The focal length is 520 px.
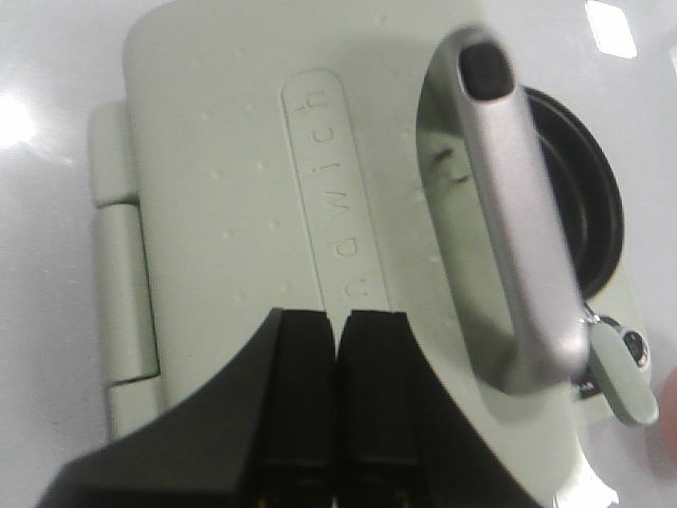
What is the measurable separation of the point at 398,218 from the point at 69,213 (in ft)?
0.669

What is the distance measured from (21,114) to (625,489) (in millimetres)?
522

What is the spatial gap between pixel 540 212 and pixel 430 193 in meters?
0.045

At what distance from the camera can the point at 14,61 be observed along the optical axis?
30.6 cm

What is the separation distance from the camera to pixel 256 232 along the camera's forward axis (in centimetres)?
19.4

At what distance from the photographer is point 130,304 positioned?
0.732 ft

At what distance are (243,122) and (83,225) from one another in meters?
0.151

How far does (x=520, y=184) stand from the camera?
16.1cm

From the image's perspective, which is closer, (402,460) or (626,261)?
(402,460)

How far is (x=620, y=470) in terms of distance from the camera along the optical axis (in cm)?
43.5

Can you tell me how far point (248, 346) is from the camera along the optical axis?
0.321ft

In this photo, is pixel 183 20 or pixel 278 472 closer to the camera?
pixel 278 472

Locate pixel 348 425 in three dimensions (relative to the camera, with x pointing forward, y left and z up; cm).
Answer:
(7.9, -0.1, -3.0)

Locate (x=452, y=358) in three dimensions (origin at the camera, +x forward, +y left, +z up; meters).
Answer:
(0.184, -0.040, -0.045)

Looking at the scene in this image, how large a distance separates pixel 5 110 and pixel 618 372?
0.399m

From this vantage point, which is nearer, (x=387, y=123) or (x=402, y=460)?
(x=402, y=460)

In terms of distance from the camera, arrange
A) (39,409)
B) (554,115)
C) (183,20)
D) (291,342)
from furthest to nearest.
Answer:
(554,115) → (39,409) → (183,20) → (291,342)

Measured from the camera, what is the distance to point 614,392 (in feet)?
1.052

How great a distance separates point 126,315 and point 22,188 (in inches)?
4.88

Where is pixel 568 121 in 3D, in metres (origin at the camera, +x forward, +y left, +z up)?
(0.415, -0.182, 0.087)

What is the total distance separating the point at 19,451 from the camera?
0.839 ft

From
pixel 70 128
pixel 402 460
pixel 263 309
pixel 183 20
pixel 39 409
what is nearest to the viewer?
pixel 402 460

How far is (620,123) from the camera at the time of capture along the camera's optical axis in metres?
0.599
